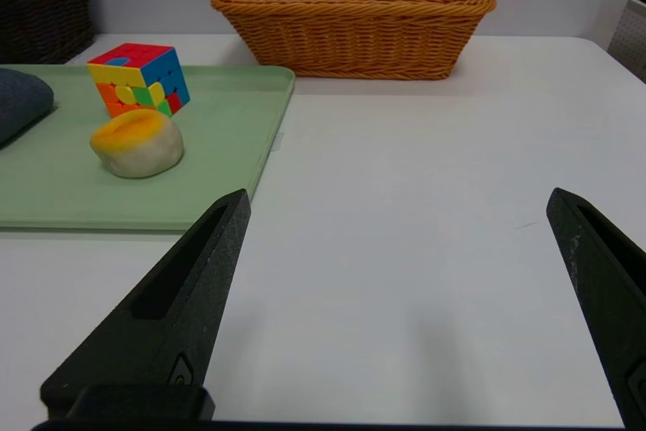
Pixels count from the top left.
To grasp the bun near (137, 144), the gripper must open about 6.1 centimetres.
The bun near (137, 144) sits 28.3 centimetres from the camera.
